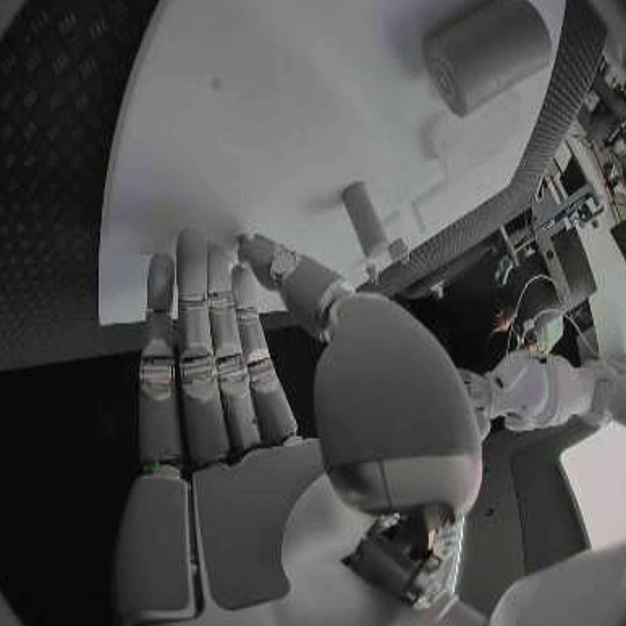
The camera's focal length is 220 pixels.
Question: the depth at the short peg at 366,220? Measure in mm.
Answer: Around 123mm.

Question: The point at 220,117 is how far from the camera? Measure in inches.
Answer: 2.6in or so.

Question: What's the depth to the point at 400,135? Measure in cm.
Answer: Close to 11.5cm.

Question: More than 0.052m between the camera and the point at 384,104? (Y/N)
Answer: Y

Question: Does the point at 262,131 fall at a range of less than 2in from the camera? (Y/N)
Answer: N

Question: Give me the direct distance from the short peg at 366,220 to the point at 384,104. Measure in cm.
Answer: roughly 5.5cm

